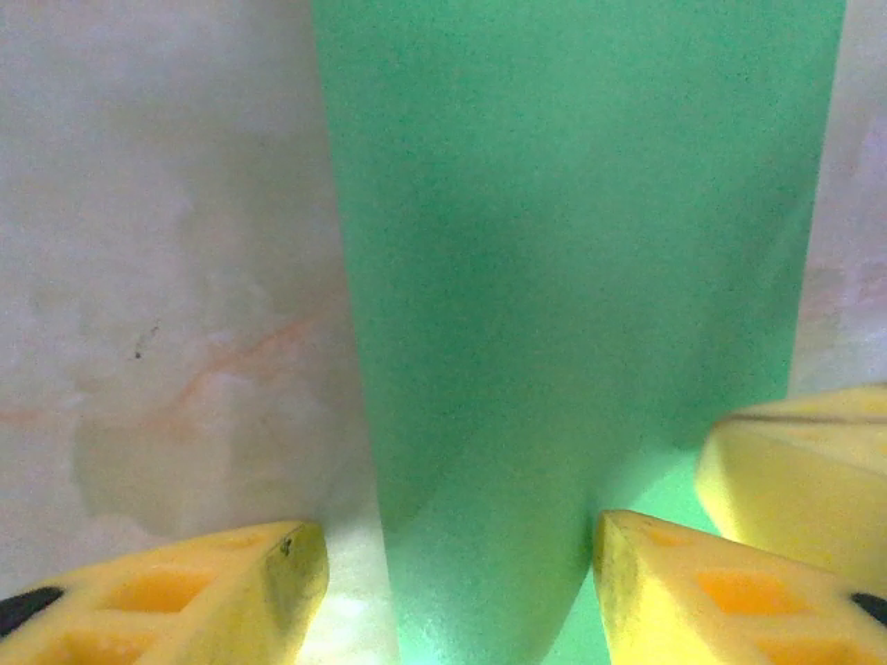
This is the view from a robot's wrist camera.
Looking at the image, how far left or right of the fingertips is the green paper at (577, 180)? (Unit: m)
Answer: right by 0.019 m
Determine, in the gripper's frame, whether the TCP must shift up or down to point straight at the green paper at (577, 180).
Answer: up
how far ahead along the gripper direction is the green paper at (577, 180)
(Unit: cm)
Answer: about 1.7 cm
